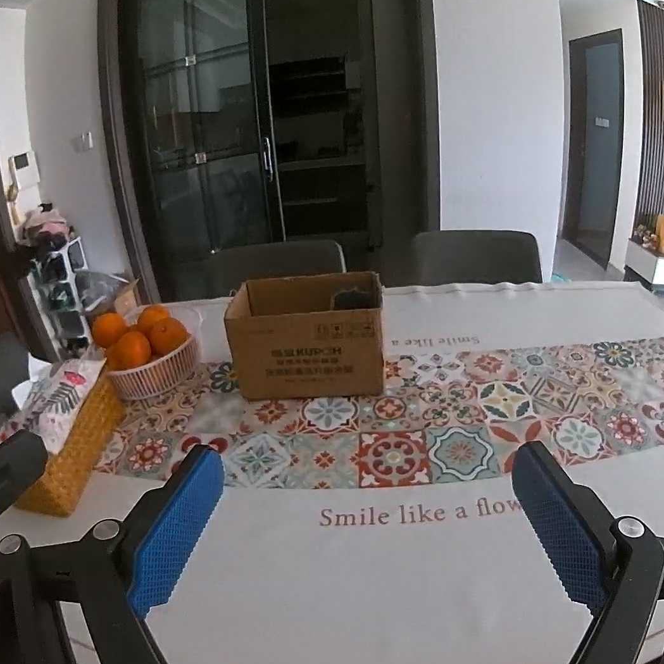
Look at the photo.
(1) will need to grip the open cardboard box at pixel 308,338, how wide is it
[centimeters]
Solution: approx. 22.9 cm
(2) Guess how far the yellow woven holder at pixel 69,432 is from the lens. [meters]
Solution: approx. 0.433 m
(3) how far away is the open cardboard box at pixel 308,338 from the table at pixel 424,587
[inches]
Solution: approx. 14.3 in
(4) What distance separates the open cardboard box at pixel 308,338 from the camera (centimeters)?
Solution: approx. 55.3 cm
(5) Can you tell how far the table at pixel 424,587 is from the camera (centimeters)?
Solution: approx. 34.4 cm
